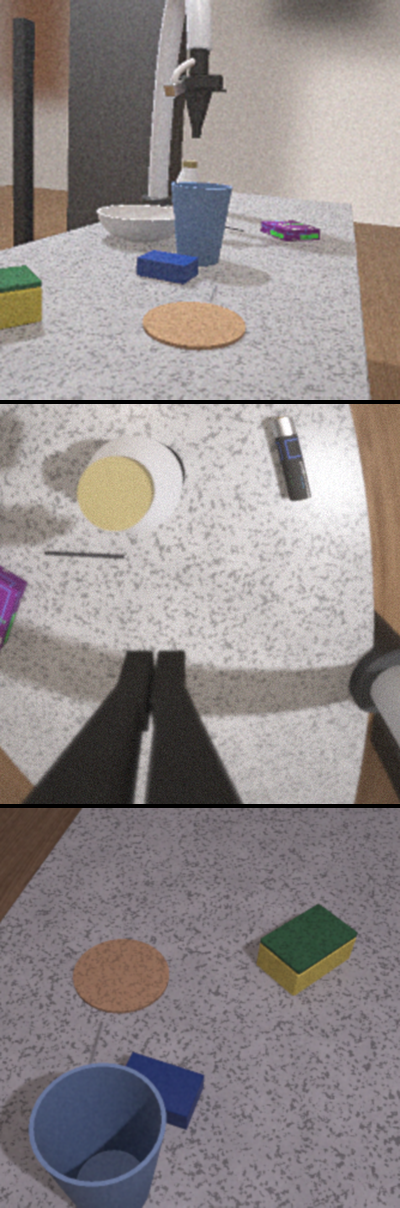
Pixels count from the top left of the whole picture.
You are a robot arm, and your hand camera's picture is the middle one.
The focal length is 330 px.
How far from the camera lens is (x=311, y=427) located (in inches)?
8.99

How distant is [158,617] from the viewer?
29.8 centimetres

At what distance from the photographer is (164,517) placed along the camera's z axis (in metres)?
0.162

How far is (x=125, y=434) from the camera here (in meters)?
0.229

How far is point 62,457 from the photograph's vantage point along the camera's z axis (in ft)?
0.767

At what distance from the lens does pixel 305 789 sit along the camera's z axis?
430mm

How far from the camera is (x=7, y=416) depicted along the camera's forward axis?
0.214m

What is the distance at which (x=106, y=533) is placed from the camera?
0.263 metres
